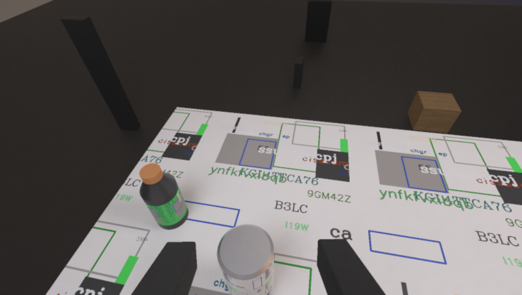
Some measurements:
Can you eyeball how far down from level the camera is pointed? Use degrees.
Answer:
45°
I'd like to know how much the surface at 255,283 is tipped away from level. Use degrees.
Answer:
90°
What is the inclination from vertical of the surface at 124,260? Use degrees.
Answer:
90°
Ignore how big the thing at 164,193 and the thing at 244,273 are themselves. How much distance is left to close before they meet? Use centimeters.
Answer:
12.4 cm
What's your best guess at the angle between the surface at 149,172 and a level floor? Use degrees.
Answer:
0°
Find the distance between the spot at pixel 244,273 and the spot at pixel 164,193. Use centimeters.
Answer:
18.1 cm
